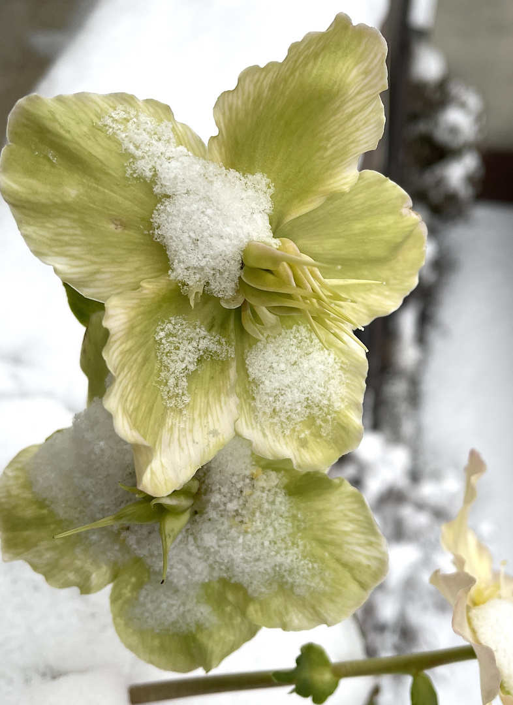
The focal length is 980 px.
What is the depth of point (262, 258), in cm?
16.0
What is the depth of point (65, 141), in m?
0.153
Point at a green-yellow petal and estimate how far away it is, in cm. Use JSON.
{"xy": [169, 380], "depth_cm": 16.4}
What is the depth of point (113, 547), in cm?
19.2
